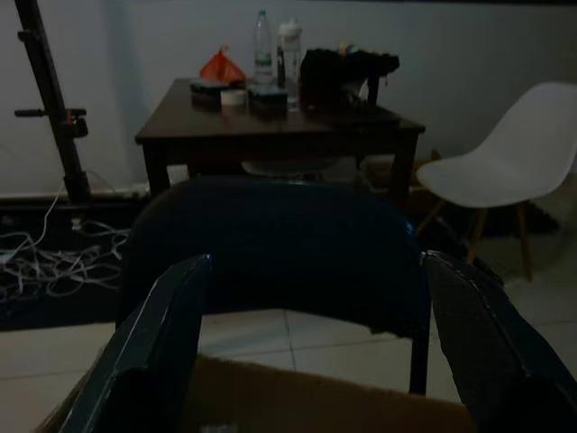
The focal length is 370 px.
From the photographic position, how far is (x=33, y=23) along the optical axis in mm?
1360

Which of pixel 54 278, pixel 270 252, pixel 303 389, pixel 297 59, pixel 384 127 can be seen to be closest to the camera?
pixel 303 389

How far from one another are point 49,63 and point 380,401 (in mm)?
1623

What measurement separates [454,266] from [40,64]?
170.5 centimetres

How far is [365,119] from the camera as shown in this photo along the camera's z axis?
0.91 metres

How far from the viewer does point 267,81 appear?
1.49m

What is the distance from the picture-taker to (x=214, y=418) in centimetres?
44.6

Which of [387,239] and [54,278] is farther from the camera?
[54,278]

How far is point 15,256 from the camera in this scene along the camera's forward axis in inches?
57.74

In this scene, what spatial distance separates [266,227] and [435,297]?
0.39 metres

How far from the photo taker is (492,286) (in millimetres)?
84

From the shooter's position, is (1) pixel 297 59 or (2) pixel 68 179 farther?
(2) pixel 68 179

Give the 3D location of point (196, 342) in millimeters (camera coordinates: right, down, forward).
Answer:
(-23, 33, 94)

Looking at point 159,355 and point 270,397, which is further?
point 270,397

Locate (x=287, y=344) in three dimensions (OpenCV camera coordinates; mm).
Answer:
(-1, 404, 1150)

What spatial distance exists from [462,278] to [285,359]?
1.09 metres

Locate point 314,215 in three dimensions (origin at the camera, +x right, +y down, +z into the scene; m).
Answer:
(0.035, 0.002, 0.484)

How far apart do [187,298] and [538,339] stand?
75 mm

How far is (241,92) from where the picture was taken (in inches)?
44.13

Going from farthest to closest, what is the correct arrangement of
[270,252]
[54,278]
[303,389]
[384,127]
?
[54,278], [384,127], [270,252], [303,389]

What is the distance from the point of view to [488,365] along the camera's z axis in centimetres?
7.6

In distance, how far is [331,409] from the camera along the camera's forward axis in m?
0.41

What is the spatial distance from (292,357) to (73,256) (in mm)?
978
